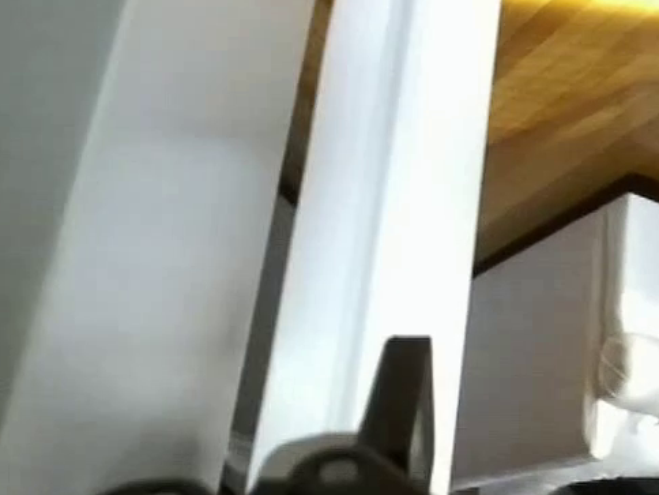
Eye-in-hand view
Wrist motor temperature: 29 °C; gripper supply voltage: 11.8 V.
Which is nearer to the camera, would you say: the spot at pixel <625, 248> or the bright white post at pixel <403, 86>?
the bright white post at pixel <403, 86>
What depth would a depth sensor at the camera report for the spot at pixel <614, 338>?
about 9.3 ft
Would you say the spot at pixel <331, 188> sits under 1.6 ft away from the camera? Answer yes or no.
no
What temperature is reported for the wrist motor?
The wrist motor temperature is reported as 29 °C.
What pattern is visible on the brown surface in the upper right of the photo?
Striped
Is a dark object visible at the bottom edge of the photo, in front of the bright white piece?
Yes
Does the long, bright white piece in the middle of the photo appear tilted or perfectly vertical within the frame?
It appears tilted within the frame.
Relative to the camera, is the spot at pixel <553, 386> nearer than the spot at pixel <620, 62>? Answer yes or no.
no
